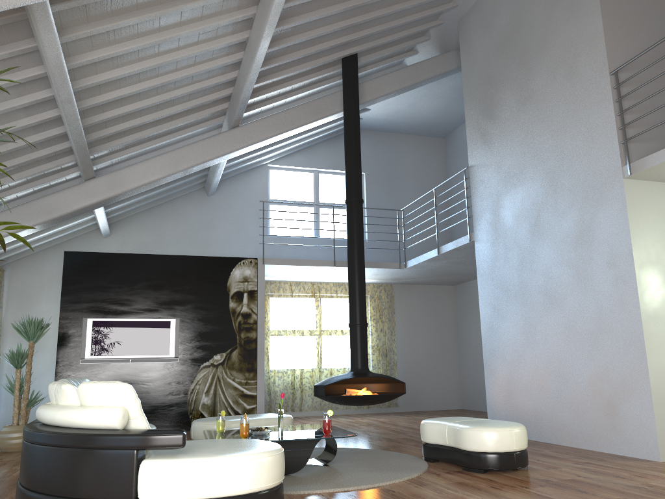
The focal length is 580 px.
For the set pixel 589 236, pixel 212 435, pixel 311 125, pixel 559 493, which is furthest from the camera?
pixel 311 125

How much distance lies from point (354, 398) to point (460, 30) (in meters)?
5.43

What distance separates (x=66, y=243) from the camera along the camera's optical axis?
9.97m

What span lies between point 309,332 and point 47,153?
10.4 metres

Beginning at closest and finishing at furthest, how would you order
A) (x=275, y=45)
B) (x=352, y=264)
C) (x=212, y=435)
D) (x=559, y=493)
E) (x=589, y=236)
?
1. (x=559, y=493)
2. (x=212, y=435)
3. (x=589, y=236)
4. (x=275, y=45)
5. (x=352, y=264)

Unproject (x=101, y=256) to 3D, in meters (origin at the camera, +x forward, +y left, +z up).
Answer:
(8.51, 3.41, -0.11)

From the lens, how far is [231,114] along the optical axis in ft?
24.9

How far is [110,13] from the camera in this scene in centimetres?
468

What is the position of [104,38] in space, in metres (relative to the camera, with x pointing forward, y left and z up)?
(4.96, 1.97, 1.82)

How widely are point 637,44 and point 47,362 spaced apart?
9.47m

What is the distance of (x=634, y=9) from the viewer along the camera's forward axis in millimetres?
5853

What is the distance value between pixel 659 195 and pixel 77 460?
530 cm

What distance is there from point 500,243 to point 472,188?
1.05 m

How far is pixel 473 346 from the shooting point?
37.0 ft

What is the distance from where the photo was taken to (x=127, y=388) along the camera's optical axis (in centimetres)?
329

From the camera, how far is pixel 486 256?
7.50 m

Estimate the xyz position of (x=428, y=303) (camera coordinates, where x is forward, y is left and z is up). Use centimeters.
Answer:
(1182, -198, -110)

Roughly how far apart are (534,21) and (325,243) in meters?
5.88

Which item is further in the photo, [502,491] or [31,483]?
[502,491]

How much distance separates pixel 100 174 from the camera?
306 inches

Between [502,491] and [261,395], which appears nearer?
[502,491]

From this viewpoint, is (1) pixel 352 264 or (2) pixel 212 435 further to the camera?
(1) pixel 352 264

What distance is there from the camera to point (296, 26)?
6482mm
